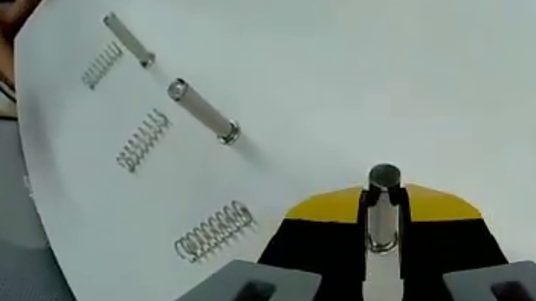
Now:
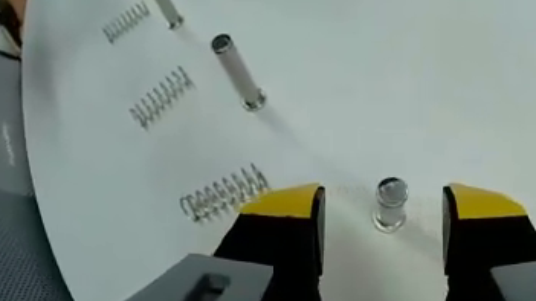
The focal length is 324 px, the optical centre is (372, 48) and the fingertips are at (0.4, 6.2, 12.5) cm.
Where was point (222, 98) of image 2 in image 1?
[197, 135]
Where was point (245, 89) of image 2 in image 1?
[216, 125]
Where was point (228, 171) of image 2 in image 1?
[213, 210]
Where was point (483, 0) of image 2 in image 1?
out of view
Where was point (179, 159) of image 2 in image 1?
[167, 201]
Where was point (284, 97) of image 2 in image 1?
[257, 124]
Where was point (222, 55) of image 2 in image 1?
[181, 101]
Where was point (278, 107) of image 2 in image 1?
[253, 136]
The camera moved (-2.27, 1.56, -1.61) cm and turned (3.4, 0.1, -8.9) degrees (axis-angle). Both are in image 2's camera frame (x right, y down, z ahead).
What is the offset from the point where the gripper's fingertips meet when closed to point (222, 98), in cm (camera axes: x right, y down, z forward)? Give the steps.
Same point in image 1: (197, 135)
Lens distortion: too large to triangulate
Estimated depth: about 19.9 cm
Right of the camera: about -10.1 cm
Down from the camera: about 3.4 cm
Offset = (right, down, depth) - fingertips = (-10.1, 3.4, 19.9) - (0.4, 6.2, 12.5) = (-10.5, -2.8, 7.4) cm
Would closing now pinch that exact spot? no
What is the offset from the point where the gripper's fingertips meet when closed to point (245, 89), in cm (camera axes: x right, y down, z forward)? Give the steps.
Same point in image 1: (216, 125)
Lens distortion: too large to triangulate
Estimated depth: about 18.0 cm
Right of the camera: about -7.5 cm
Down from the camera: about 2.4 cm
Offset = (right, down, depth) - fingertips = (-7.5, 2.4, 18.0) - (0.4, 6.2, 12.5) = (-7.9, -3.8, 5.5) cm
Would closing now pinch that exact spot? no
